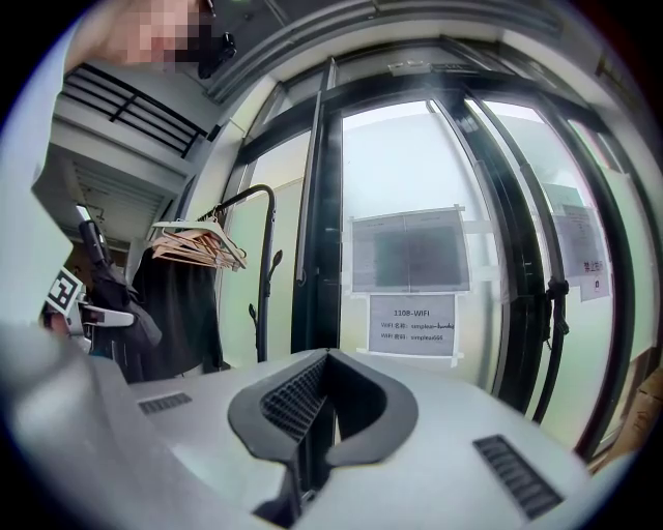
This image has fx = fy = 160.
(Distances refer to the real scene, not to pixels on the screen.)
Point (246, 295) lies at a distance from point (456, 349) of about 41.3 inches.
From the look of it, point (397, 216) is 22.2 inches from the camera.
The real-world distance between point (397, 216) and point (459, 372) is approximately 23.8 inches.
